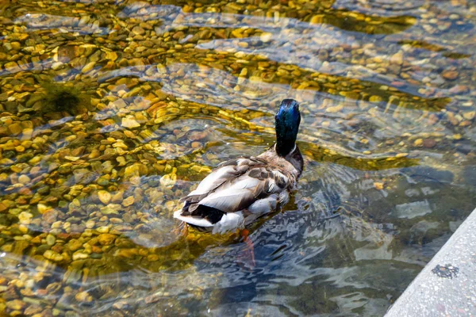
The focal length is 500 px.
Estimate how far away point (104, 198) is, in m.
4.83
